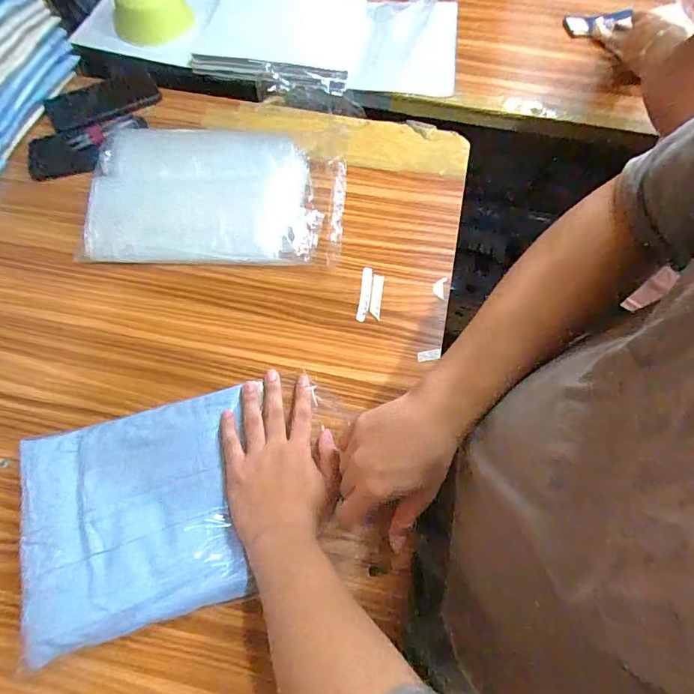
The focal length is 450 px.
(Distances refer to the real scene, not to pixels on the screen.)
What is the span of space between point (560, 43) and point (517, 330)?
2.255ft

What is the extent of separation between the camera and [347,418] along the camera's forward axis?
1.654 feet

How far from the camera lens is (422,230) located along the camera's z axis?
24.11 inches

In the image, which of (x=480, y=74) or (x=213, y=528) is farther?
(x=480, y=74)

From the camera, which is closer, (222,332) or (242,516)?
(242,516)

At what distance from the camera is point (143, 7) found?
2.467ft

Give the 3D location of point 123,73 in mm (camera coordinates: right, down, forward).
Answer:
(-378, -461, 757)

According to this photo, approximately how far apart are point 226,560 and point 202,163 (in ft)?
1.56

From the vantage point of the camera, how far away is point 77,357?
0.53 meters

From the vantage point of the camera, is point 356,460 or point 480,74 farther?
point 480,74

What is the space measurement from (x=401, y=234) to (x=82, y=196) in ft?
1.45

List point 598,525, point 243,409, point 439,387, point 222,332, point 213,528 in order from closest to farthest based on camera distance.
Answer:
point 598,525, point 439,387, point 213,528, point 243,409, point 222,332

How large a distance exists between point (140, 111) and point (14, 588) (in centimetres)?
65.1

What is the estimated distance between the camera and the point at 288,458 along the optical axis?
1.493ft

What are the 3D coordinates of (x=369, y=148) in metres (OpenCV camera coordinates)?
(0.034, -0.292, 0.661)

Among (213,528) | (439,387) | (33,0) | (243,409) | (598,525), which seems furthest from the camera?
(33,0)

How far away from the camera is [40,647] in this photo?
1.255 feet

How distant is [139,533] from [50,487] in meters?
0.10

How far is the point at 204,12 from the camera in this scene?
2.731ft

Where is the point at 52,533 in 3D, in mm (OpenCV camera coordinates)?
(-277, 175, 420)

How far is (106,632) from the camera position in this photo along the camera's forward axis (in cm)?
40.0

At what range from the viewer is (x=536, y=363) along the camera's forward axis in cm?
37.5

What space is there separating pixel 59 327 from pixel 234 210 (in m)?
0.26
